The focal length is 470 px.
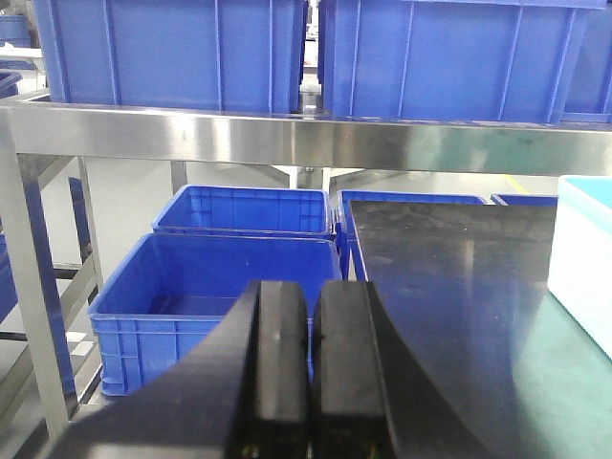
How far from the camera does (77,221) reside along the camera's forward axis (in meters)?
1.398

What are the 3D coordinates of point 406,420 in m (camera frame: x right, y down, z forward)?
(0.016, 0.031, 0.070)

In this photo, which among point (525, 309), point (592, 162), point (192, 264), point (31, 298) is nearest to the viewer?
point (525, 309)

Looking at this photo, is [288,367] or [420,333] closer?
[288,367]

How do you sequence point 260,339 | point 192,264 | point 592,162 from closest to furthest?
point 260,339, point 592,162, point 192,264

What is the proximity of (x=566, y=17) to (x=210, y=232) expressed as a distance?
0.794m

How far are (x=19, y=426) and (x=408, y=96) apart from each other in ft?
4.055

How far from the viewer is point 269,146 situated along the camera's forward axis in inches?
23.50

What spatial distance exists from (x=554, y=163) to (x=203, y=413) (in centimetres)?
63.3

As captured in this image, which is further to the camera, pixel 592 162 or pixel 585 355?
pixel 592 162

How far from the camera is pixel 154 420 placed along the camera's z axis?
6.3 cm

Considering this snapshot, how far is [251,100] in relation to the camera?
2.053 feet

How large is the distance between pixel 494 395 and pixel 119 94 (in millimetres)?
550

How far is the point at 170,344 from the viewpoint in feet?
2.601

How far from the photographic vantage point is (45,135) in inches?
23.47

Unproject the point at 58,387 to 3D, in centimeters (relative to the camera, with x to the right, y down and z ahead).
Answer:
(-36.7, 27.8, 74.1)

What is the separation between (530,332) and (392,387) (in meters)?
0.342

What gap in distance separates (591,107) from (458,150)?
303 millimetres

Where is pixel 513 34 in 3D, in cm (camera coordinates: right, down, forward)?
(27.7, -22.2, 60.7)

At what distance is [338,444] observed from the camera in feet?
0.254

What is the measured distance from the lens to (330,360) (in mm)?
86

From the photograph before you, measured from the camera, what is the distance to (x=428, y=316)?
1.270ft

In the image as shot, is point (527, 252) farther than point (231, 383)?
Yes
